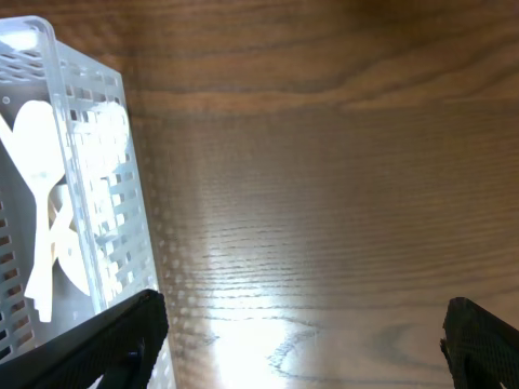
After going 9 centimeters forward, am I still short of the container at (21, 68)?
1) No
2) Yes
2) Yes
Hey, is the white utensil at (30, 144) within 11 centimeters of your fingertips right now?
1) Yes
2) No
2) No
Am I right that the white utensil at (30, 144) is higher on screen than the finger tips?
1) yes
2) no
1) yes
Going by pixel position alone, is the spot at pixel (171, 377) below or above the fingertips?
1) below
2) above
1) below
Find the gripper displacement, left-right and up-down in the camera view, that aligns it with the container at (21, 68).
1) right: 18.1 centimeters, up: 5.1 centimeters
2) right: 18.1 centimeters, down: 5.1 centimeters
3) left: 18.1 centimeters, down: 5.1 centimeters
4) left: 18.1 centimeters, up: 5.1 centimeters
4) left: 18.1 centimeters, up: 5.1 centimeters
